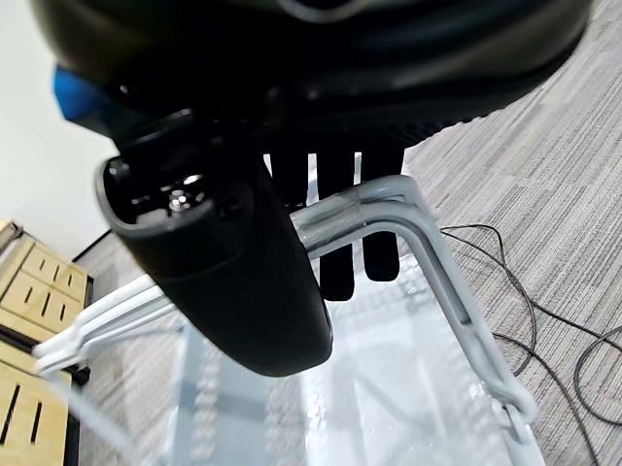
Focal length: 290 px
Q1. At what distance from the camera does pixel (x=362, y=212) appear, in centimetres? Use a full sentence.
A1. In camera coordinates, pixel (x=362, y=212) has a depth of 8.3 centimetres.

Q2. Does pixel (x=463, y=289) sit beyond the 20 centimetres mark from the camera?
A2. nope

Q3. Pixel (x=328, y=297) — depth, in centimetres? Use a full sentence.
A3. In this image, the depth of pixel (x=328, y=297) is roughly 13.2 centimetres.

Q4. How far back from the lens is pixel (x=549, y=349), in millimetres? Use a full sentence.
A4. Seen from the camera, pixel (x=549, y=349) lies at a depth of 571 millimetres.

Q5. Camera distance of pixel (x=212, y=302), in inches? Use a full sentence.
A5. The z-distance from the camera to pixel (x=212, y=302) is 2.4 inches.

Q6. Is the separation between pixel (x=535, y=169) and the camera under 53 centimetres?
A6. nope

